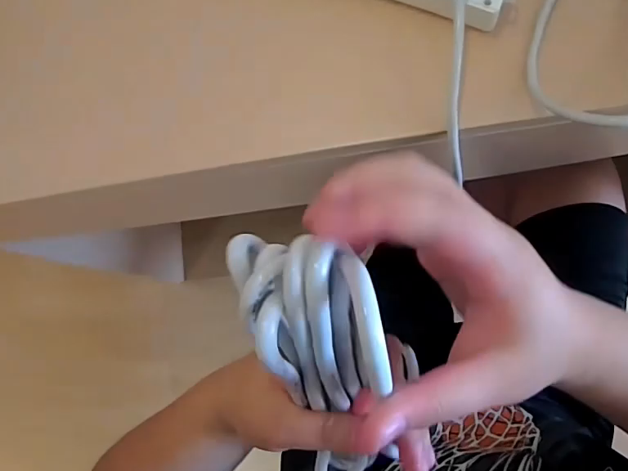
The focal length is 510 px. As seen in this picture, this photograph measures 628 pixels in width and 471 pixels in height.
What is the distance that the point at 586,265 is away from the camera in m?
0.54

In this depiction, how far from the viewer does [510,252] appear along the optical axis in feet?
0.58

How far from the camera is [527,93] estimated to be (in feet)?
1.08

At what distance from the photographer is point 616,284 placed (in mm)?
532

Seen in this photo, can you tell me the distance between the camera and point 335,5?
371mm

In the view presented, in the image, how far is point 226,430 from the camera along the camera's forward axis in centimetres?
27.2

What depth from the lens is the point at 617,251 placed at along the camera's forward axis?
538 millimetres
